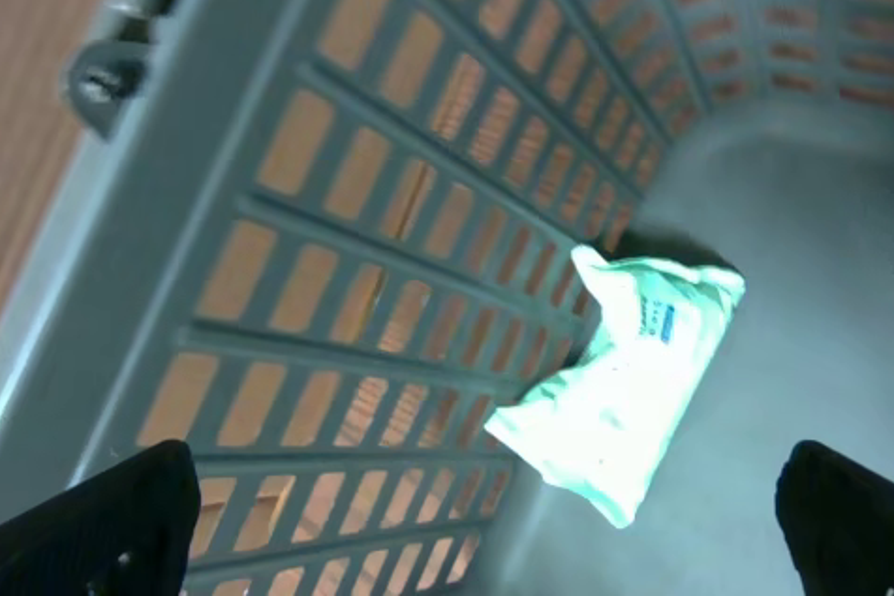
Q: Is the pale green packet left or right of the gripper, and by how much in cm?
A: right 4.7
